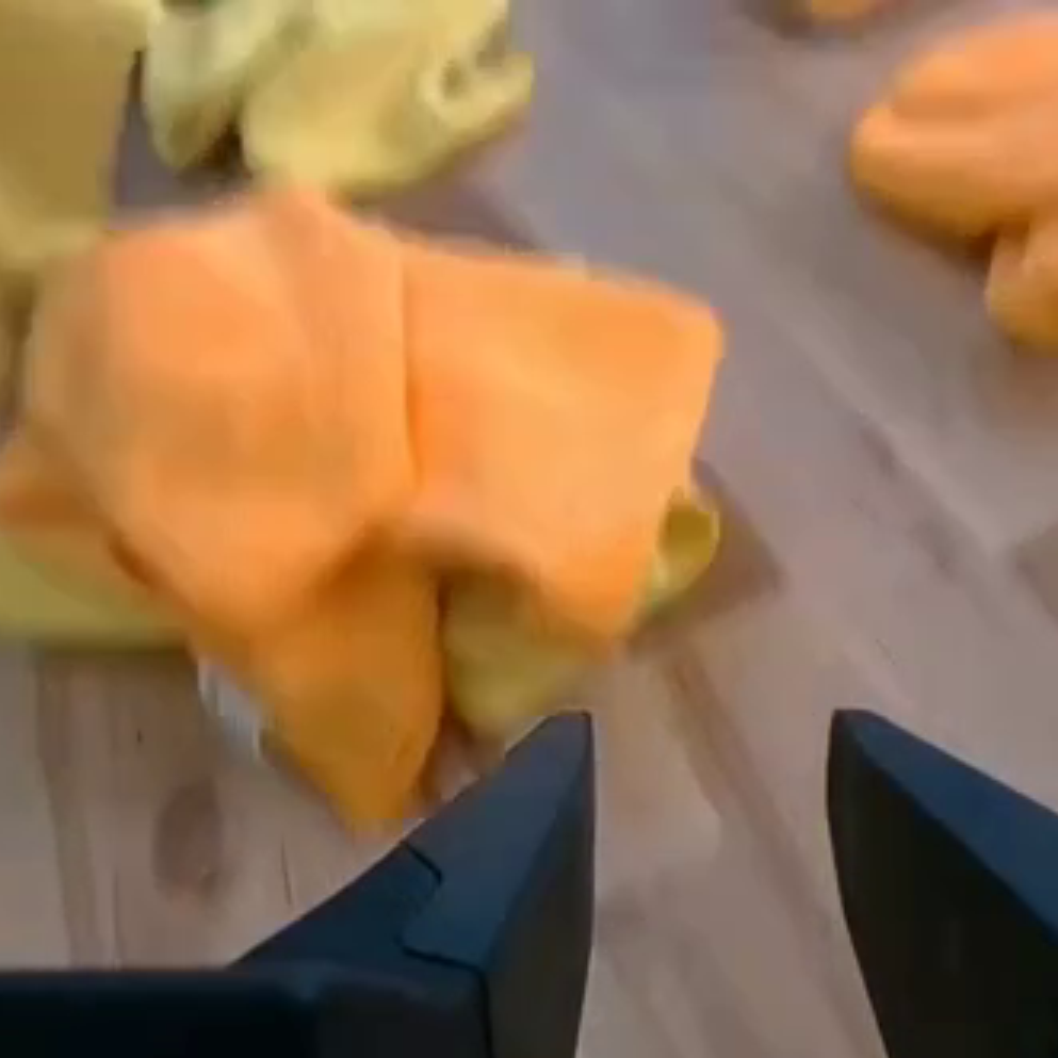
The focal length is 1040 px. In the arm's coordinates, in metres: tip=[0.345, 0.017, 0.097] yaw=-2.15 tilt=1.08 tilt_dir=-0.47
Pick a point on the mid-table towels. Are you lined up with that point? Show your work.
Mid-table towels: at (353, 481)
Spot straight below the gripper: (802, 1052)
Gap right in the image ≈ -0.075 m
Gap up in the image ≈ 0.094 m
Image right, in the arm's axes = (cos(yaw), sin(yaw)) = (cos(-2.15), sin(-2.15)) = (-0.547, -0.837)
Image up, in the arm's axes = (-sin(yaw), cos(yaw)) = (0.837, -0.547)
Move = gap right × image right + gap up × image up = -0.075 × (-0.547, -0.837) + 0.094 × (0.837, -0.547) = (0.120, 0.011) m
Target = tip + move = (0.345, 0.017) + (0.120, 0.011) = (0.465, 0.028) m
Length of the move = √(0.120² + 0.011²) = 0.121 m
Lined up (within 0.02 m)? 0.121 ≥ 0.02, so no
